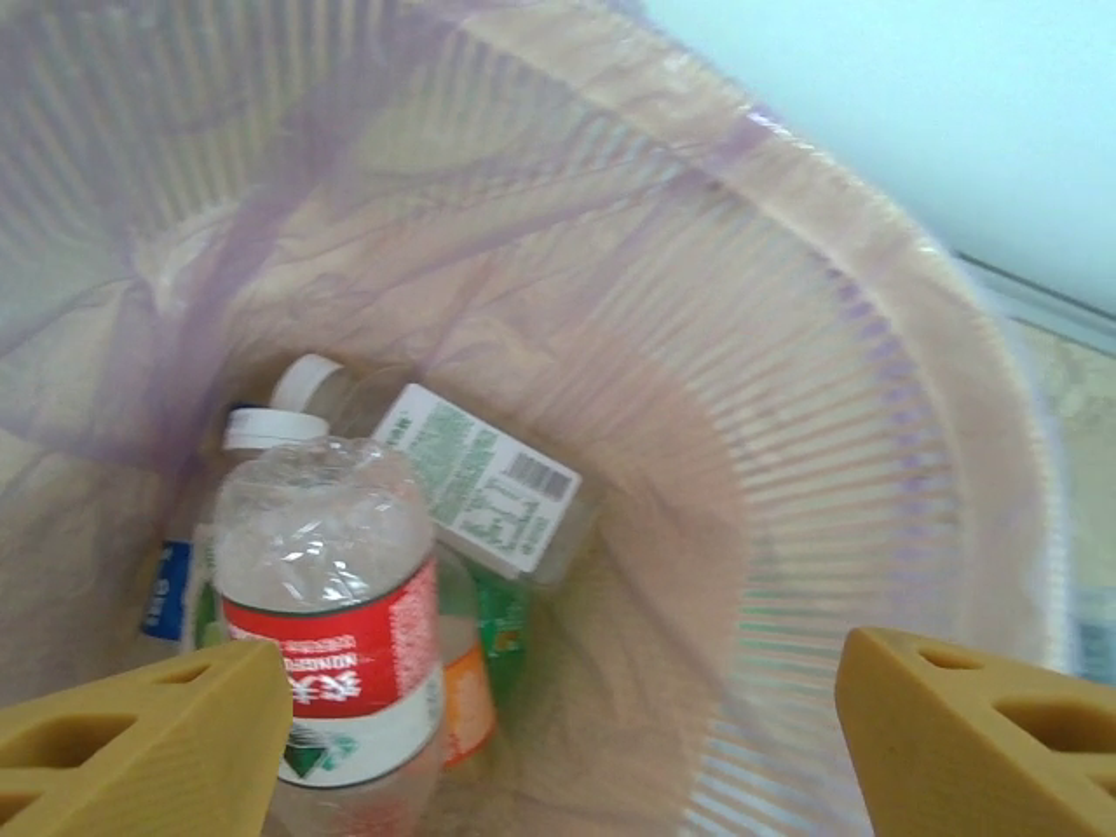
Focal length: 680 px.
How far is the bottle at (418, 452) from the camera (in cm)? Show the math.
Physical span: about 15.4 cm
Opposite edges: (285, 373), (581, 550)
Span in the image = sqrt((581 - 285)^2 + (550 - 373)^2) = 345 px
Depth = focal length * physical span / span in the image = 680 * 15.4 / 345 = 30.4 cm
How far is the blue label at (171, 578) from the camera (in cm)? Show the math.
Physical span: about 4.3 cm
Opposite edges: (160, 637), (179, 541)
Span in the image = sqrt((179 - 160)^2 + (637 - 541)^2) = 98 px
Depth = focal length * physical span / span in the image = 680 * 4.3 / 98 = 29.8 cm
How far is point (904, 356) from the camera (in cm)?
16.3
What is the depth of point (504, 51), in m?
0.160
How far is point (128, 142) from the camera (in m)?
0.177
